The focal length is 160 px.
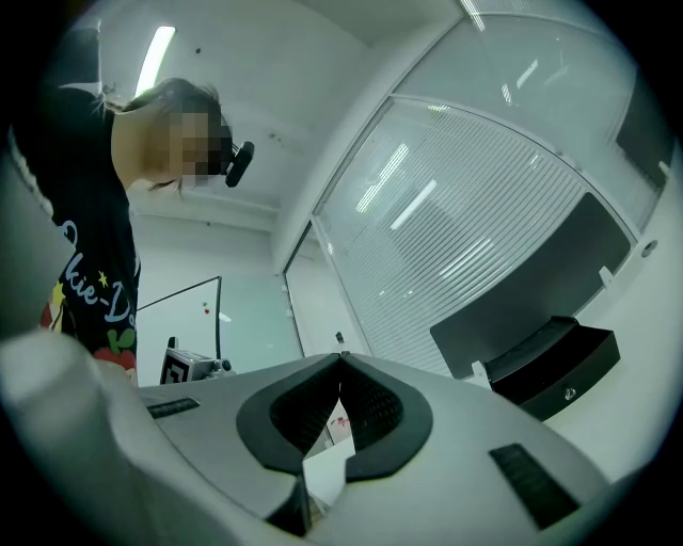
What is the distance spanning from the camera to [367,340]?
2.816 feet

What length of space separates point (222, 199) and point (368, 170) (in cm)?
220.2

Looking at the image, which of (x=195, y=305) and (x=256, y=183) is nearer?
(x=195, y=305)

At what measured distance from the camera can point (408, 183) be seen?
0.746 meters

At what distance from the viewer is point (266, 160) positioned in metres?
1.905

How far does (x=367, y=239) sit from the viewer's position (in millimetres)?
942

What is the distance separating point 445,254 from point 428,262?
0.267 ft

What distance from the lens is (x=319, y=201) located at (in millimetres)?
1407

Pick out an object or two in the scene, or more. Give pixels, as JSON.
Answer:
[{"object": "box", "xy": [556, 368]}]

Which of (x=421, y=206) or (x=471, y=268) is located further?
(x=421, y=206)

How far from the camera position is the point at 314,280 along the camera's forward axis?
2097mm

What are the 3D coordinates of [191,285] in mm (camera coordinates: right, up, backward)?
(-1766, -151, -1489)

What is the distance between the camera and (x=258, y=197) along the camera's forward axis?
7.519 feet

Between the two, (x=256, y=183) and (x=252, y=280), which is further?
(x=256, y=183)

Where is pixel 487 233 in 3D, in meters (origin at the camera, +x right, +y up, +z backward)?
(0.534, 0.145, -0.466)

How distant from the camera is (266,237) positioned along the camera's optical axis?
252.6cm

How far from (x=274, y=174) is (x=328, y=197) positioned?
1.391m

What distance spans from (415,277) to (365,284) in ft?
1.011
